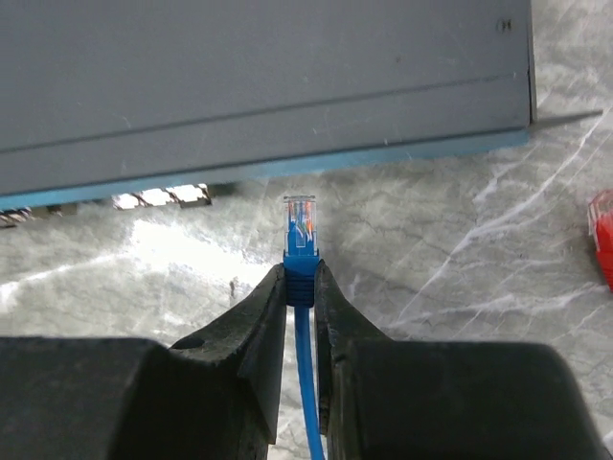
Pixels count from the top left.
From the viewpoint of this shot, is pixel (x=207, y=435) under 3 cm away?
No
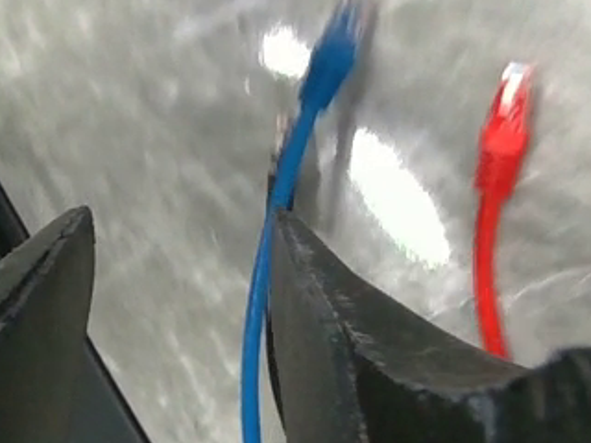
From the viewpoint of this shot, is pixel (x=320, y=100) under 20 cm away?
No
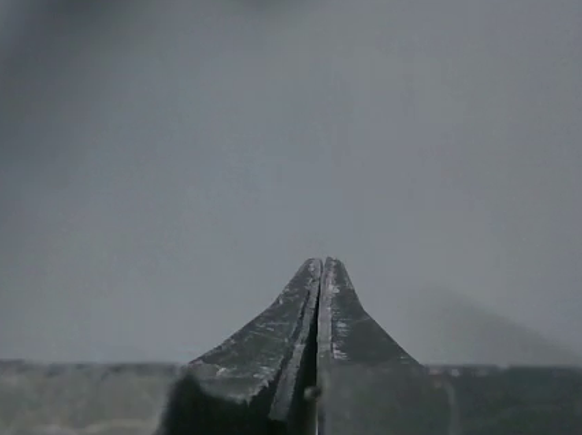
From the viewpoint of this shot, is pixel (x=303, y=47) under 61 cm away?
Yes
